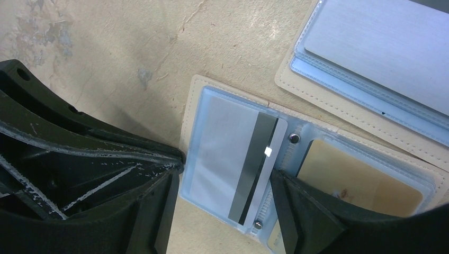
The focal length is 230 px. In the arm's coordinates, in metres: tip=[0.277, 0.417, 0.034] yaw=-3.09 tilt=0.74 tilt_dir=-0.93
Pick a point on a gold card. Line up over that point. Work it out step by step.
Gold card: at (360, 180)
Spot straight below the gripper: (238, 175)
Gap right in the picture ≈ 0.078 m
Gap up in the picture ≈ 0.008 m (measured in the arm's xy plane; from this camera angle, the point appears below the landing spot)
Picture right, in the arm's axes = (cos(yaw), sin(yaw)) = (cos(-3.09), sin(-3.09)) = (-0.999, -0.052)
Picture up, in the arm's axes = (-sin(yaw), cos(yaw)) = (0.052, -0.999)
Move = gap right * picture right + gap up * picture up = 0.078 * (-0.999, -0.052) + 0.008 * (0.052, -0.999) = (-0.078, -0.012) m
New position = tip + move = (0.277, 0.417) + (-0.078, -0.012) = (0.199, 0.405) m
Distance to move = sqrt((-0.078)^2 + (-0.012)^2) = 0.079 m
Lined up before the move (within 0.02 m)? 0.079 >= 0.02, so no
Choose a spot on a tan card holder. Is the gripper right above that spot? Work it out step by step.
Tan card holder: at (191, 100)
Spot straight below the gripper: (238, 175)
Gap right in the picture ≈ -0.040 m
Gap up in the picture ≈ 0.053 m
Picture right, in the arm's axes = (cos(yaw), sin(yaw)) = (cos(-3.09), sin(-3.09)) = (-0.999, -0.052)
Picture up, in the arm's axes = (-sin(yaw), cos(yaw)) = (0.052, -0.999)
Move = gap right * picture right + gap up * picture up = -0.040 * (-0.999, -0.052) + 0.053 * (0.052, -0.999) = (0.043, -0.051) m
New position = tip + move = (0.277, 0.417) + (0.043, -0.051) = (0.320, 0.366) m
Distance to move = sqrt(0.043^2 + (-0.051)^2) = 0.067 m
Lined up (within 0.02 m)? 0.067 >= 0.02, so no
